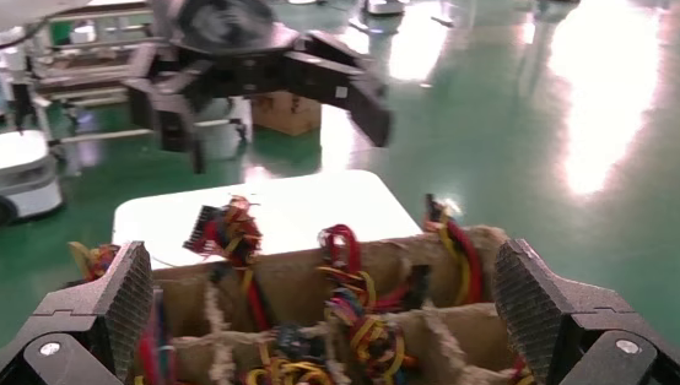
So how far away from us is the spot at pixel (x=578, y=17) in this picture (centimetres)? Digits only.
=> 604
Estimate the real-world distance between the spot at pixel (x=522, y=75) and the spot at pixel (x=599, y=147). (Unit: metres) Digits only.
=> 1.30
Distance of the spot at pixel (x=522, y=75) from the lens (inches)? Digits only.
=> 173
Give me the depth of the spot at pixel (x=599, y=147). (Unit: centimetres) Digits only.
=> 326
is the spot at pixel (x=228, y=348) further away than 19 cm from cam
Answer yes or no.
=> Yes.
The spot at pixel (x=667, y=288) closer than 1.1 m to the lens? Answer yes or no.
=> No.
